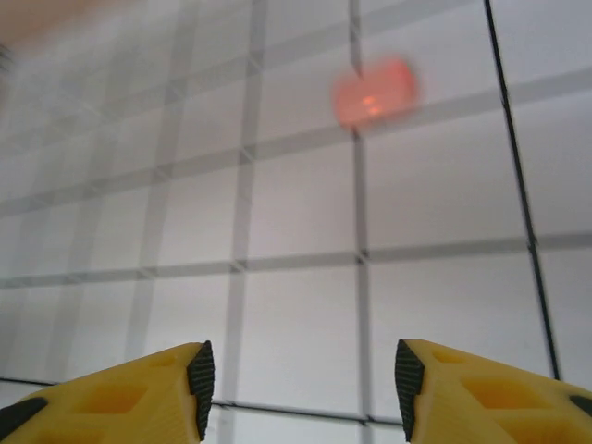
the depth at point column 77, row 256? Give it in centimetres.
38.3 centimetres
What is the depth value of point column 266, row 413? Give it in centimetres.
24.5 centimetres
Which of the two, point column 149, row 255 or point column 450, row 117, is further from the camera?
point column 149, row 255
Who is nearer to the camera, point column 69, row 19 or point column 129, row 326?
point column 129, row 326
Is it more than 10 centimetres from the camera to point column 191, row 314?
yes
